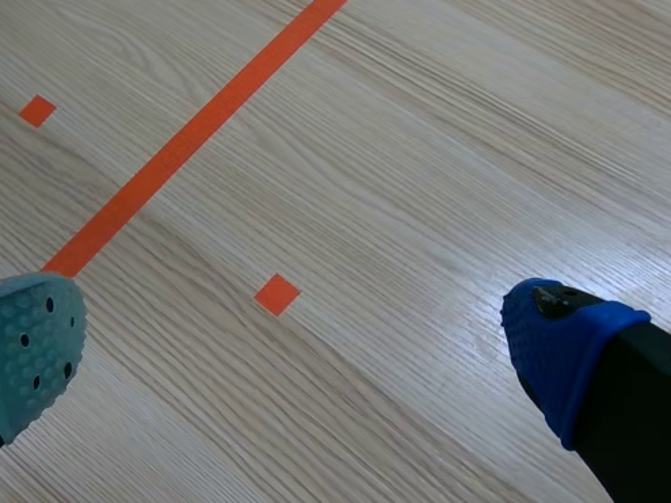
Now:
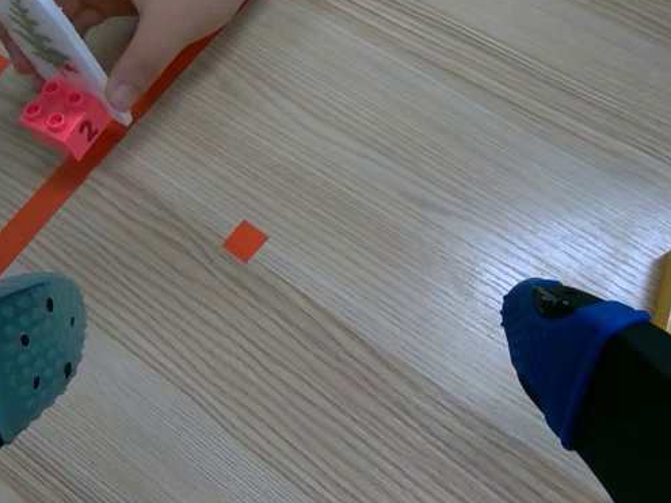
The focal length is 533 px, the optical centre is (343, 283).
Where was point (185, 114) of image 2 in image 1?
[222, 167]
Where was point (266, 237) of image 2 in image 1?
[298, 292]
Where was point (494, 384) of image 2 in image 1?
[515, 447]
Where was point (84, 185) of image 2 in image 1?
[122, 231]
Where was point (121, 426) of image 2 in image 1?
[148, 472]
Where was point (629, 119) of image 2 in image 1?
[648, 194]
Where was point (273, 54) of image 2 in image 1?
[309, 114]
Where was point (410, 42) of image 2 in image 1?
[440, 109]
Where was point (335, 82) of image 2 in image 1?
[368, 143]
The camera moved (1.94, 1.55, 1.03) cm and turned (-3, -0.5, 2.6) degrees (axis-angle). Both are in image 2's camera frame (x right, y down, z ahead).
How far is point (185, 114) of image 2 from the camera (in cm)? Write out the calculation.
Same point in image 1: (222, 167)
Lens distortion: small
Without the rotation = (222, 167) rotated by (3, 0.5, -2.6) degrees = (220, 143)
Disparity in x = 220 - 185 = 35 px
Pixels from centre = 220 - 343 = -123 px
Depth = (focal length · move right - pixels from centre · move ahead) / disparity = (533 · 1.94 - (-123) · 1.03) / 35 = (1034.02 - (-126.69)) / 35 = 1160.71 / 35 = 33.2 cm
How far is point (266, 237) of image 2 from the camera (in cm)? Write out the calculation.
Same point in image 1: (298, 292)
Lens distortion: small
Without the rotation = (298, 292) rotated by (3, 0.5, -2.6) degrees = (302, 266)
Disparity in x = 302 - 266 = 36 px
Pixels from centre = 302 - 343 = -41 px
Depth = (focal length · move right - pixels from centre · move ahead) / disparity = (533 · 1.94 - (-41) · 1.03) / 36 = (1034.02 - (-42.23)) / 36 = 1076.25 / 36 = 29.9 cm
